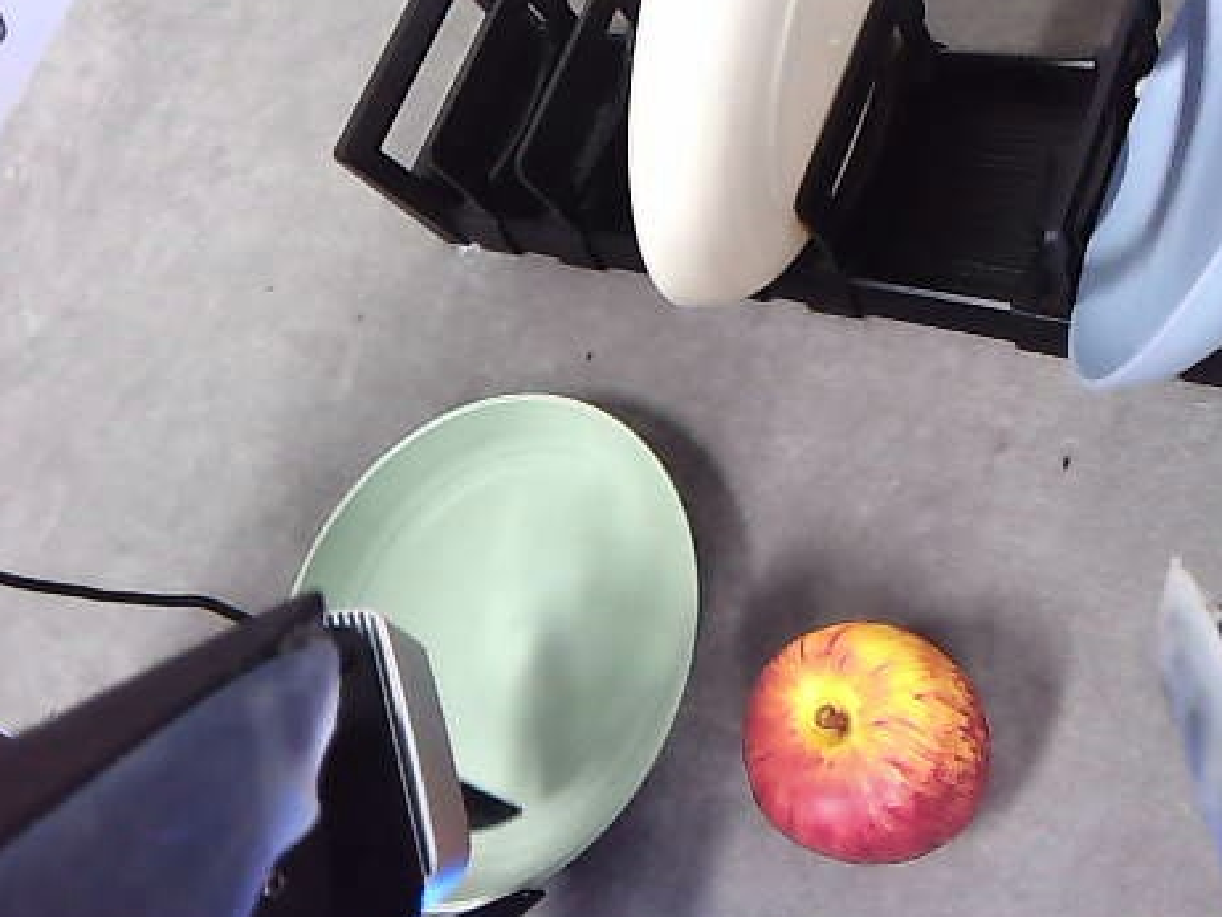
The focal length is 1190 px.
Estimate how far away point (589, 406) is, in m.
0.484
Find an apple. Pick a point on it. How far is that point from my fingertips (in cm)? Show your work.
Where the fingertips would meet: pixel (759, 626), depth: about 13.4 cm
Apple: pixel (865, 738), depth: about 34.7 cm
Ahead = object depth - fingertip depth = 34.7 - 13.4 = 21.3 cm
Right of the fingertips: about 3.0 cm
Down from the fingertips: about 7.3 cm
Total distance = sqrt(ahead^2 + right^2 + down^2) = sqrt(21.3^2 + 3.0^2 + 7.3^2) = 22.7 cm
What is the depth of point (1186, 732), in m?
0.122
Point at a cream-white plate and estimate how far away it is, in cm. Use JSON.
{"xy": [767, 17], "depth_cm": 33.7}
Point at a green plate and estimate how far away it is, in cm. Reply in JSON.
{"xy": [507, 600], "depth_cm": 49.4}
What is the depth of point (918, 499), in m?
0.435
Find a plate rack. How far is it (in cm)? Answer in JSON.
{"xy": [952, 192], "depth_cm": 47.3}
